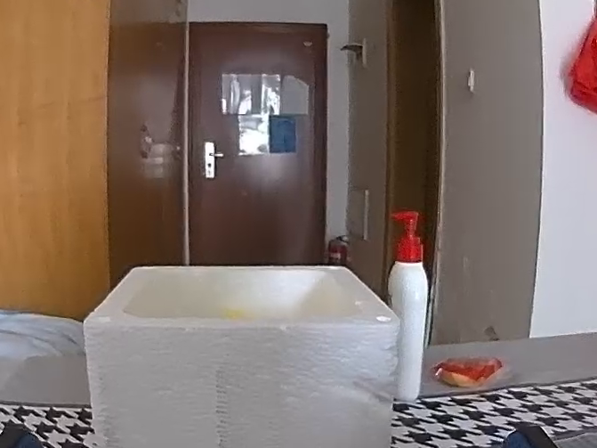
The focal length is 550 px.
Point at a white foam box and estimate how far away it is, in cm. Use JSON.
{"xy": [239, 388], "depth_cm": 29.8}
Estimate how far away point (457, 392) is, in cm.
58.3
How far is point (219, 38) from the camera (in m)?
3.777
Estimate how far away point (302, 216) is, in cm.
406.8
